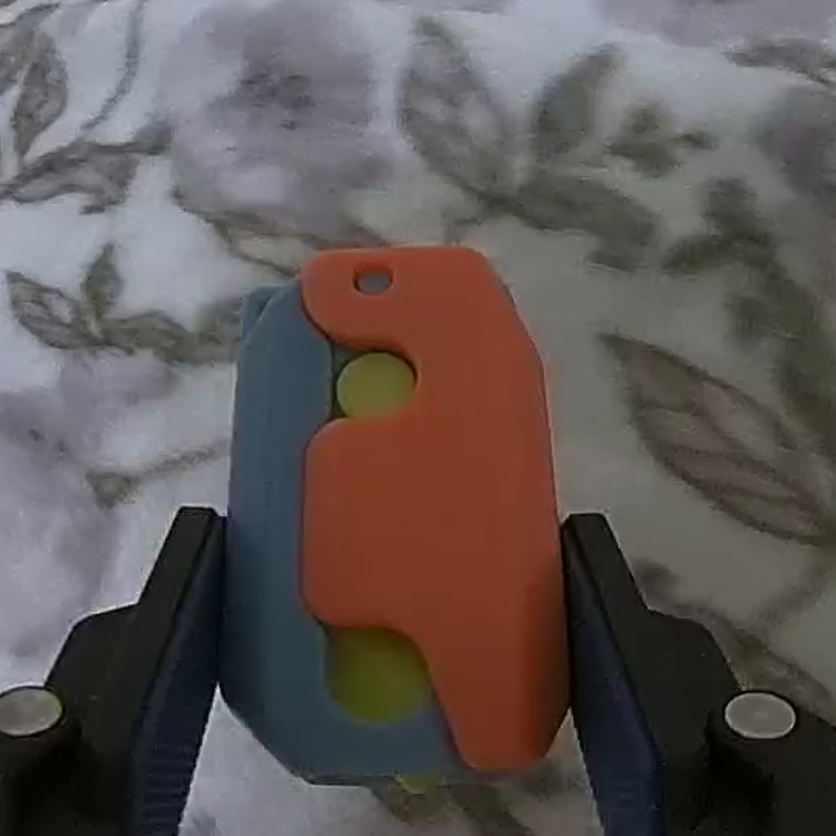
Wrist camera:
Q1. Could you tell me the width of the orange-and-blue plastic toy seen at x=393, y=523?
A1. The orange-and-blue plastic toy seen at x=393, y=523: about 39mm.

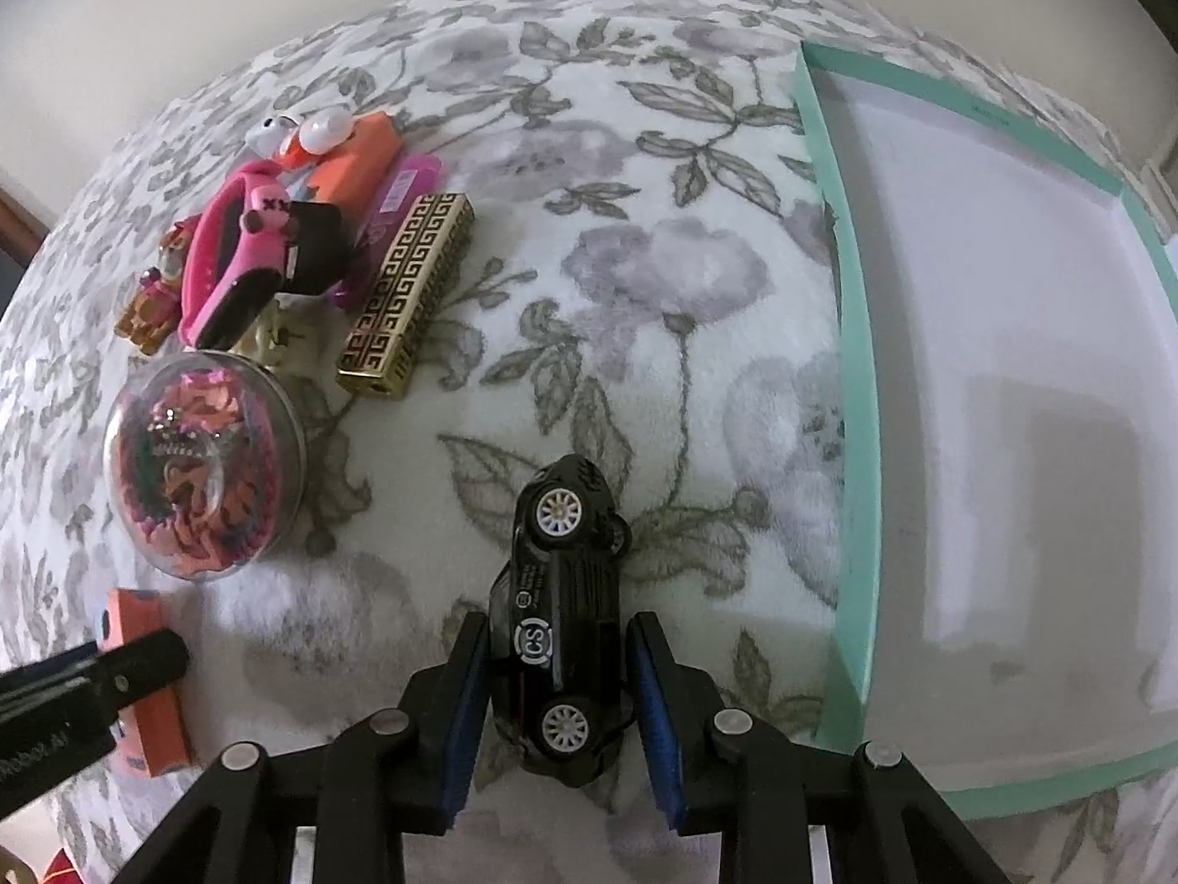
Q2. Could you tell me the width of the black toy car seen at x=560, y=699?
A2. The black toy car seen at x=560, y=699: about 29mm.

